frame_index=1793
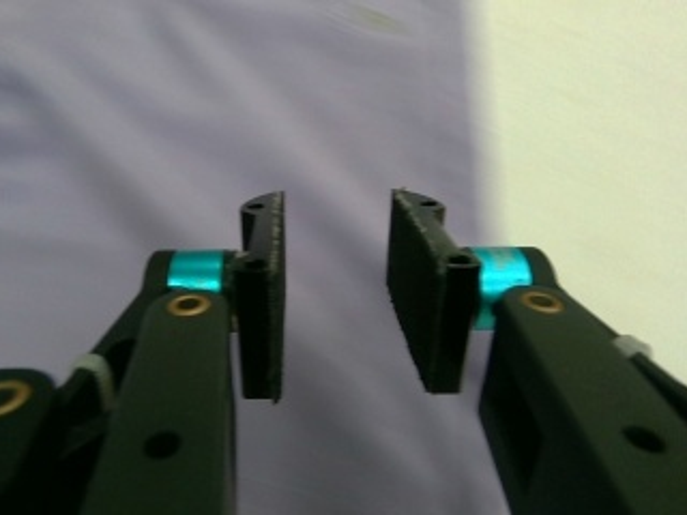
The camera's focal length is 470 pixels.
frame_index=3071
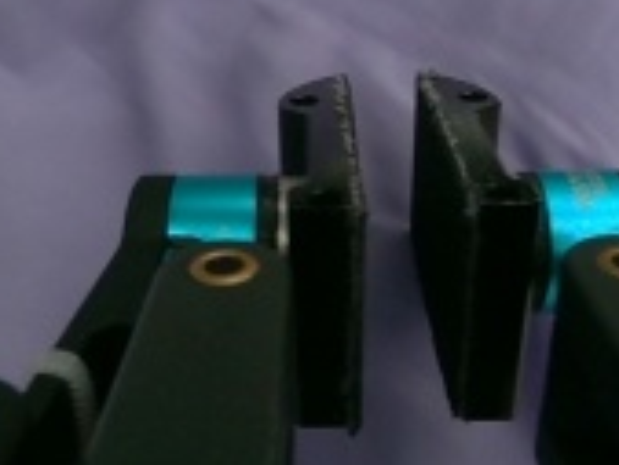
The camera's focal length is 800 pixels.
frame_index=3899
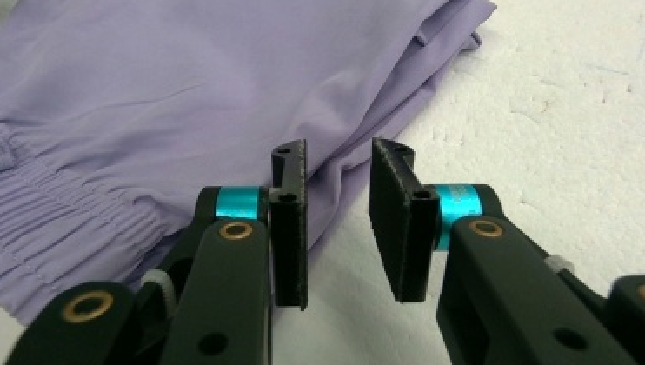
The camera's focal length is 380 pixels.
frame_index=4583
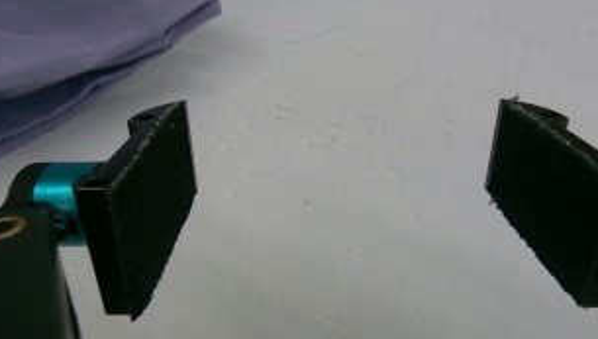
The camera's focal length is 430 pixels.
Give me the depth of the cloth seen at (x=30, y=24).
Close to 0.243 m.
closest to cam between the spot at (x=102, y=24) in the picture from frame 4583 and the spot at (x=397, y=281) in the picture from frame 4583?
The spot at (x=397, y=281) in the picture from frame 4583 is in front.
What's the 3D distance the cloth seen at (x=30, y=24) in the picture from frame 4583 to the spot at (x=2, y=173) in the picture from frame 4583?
It's about 0.087 m.
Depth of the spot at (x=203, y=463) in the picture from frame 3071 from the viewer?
Approximately 0.053 m.
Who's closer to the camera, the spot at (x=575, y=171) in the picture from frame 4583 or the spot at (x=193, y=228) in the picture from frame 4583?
The spot at (x=575, y=171) in the picture from frame 4583.
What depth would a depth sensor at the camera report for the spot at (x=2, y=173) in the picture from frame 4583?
Depth: 0.244 m.
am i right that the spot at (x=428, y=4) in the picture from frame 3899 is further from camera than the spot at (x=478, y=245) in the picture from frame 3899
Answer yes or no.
Yes
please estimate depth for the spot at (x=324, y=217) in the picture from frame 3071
Around 0.086 m.
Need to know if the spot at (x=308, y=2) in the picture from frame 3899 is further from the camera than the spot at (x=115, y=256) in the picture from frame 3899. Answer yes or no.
Yes
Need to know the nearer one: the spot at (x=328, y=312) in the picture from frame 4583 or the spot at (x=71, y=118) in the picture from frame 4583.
That would be the spot at (x=328, y=312) in the picture from frame 4583.
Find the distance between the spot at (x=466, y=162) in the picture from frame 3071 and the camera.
Roughly 0.091 m from the viewpoint.
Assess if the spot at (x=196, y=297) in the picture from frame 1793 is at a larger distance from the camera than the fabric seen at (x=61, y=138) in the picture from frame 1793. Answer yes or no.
No
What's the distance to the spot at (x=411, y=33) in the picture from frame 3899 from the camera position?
0.127 m, roughly.
